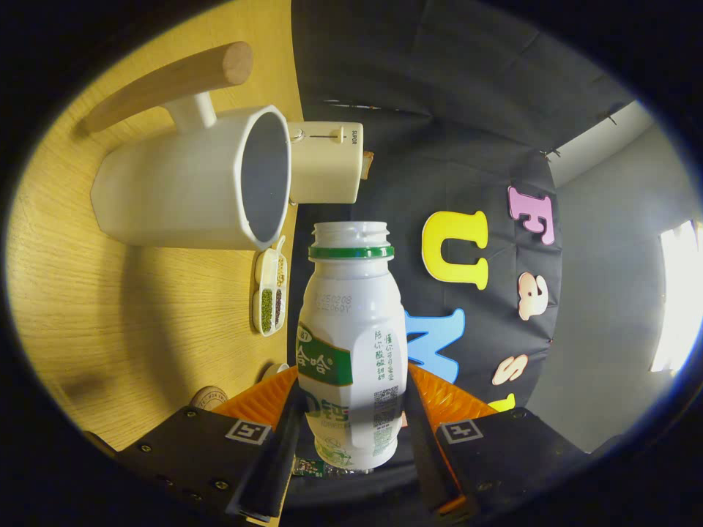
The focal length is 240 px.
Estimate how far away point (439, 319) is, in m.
0.876
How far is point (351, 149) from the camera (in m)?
0.466
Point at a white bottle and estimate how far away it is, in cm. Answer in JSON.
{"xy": [350, 348], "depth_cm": 9.5}
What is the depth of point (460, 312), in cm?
89.3
